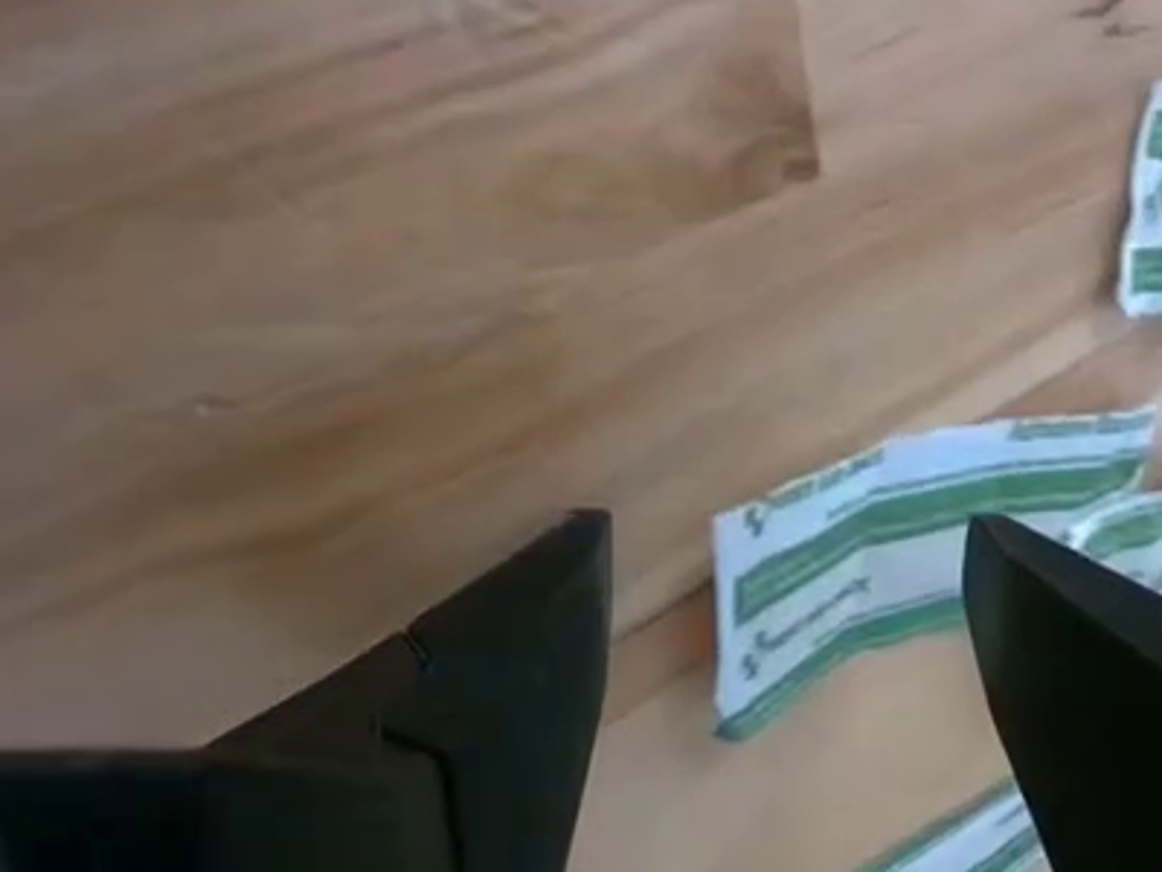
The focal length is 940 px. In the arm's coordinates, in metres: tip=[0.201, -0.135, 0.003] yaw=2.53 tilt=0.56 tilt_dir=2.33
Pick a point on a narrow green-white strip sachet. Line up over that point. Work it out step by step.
Narrow green-white strip sachet: pixel (840, 550)
Where the gripper would land: (761, 535)
Offset right in the picture ≈ 0.012 m
Offset up in the picture ≈ -0.006 m
Picture right, in the arm's axes = (cos(yaw), sin(yaw)) = (cos(2.53), sin(2.53)) = (-0.819, 0.574)
Picture up, in the arm's axes = (-sin(yaw), cos(yaw)) = (-0.574, -0.819)
Move = offset right × picture right + offset up × picture up = 0.012 × (-0.819, 0.574) + (-0.006) × (-0.574, -0.819) = (-0.006, 0.012) m
Goal = tip + move = (0.201, -0.135) + (-0.006, 0.012) = (0.195, -0.123) m
Length of the move = √((-0.006)² + 0.012²) = 0.013 m
Lined up before the move (within 0.02 m)? 0.013 < 0.02, so yes
